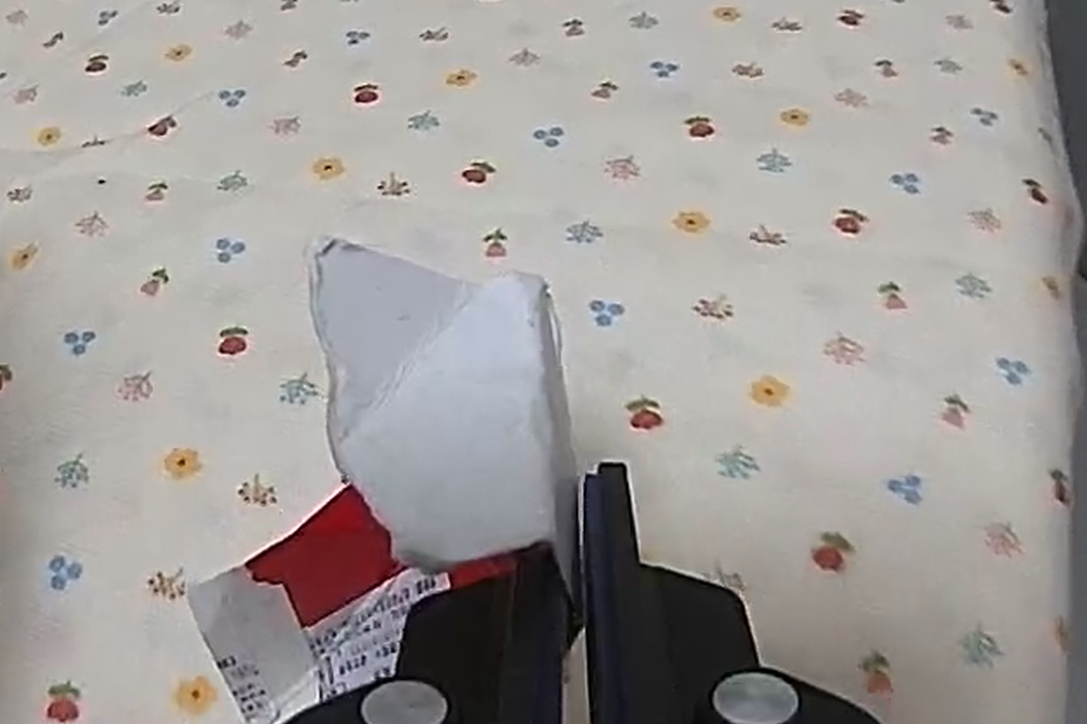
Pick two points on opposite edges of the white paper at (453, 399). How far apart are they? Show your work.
Real size ≈ 2.5 cm
Edge pixels: (329, 415), (563, 385)
Apparent size = √((563 - 329)² + (415 - 385)²) = 236 px
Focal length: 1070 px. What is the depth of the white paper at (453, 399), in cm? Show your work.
Distance from the camera = focal length × real size / apparent size = 1070 × 2.5 / 236 = 11.3 cm
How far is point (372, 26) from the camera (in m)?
0.312
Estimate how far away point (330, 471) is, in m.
0.204
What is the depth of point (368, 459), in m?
0.109
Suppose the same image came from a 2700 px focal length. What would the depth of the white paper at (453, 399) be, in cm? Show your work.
Distance from the camera = focal length × real size / apparent size = 2700 × 2.5 / 236 = 28.6 cm
